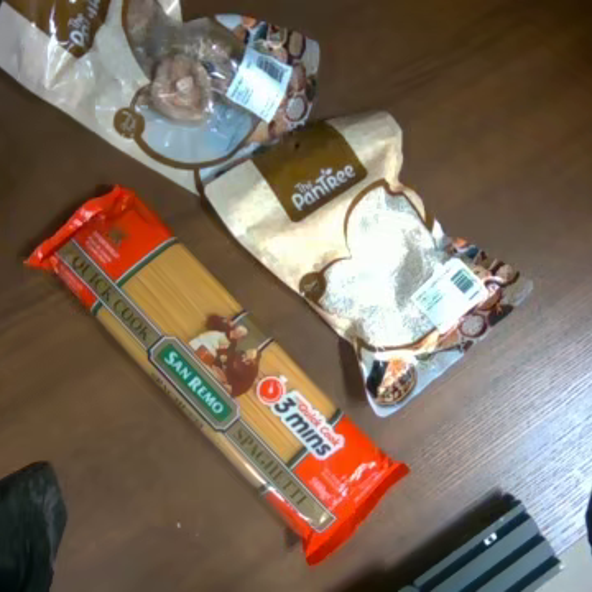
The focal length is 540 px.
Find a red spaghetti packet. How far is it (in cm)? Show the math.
Position in the image: (316, 467)
Endpoints: (66, 223), (363, 520)
Size in pixels = sqrt((363 - 66)^2 + (520 - 223)^2) = 420 px
Physical size: about 31.1 cm
Depth = focal length * physical size / size in pixels = 540 * 31.1 / 420 = 40.0 cm
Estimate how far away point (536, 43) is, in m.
0.470
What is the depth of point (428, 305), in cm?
41.2
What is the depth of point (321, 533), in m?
0.385
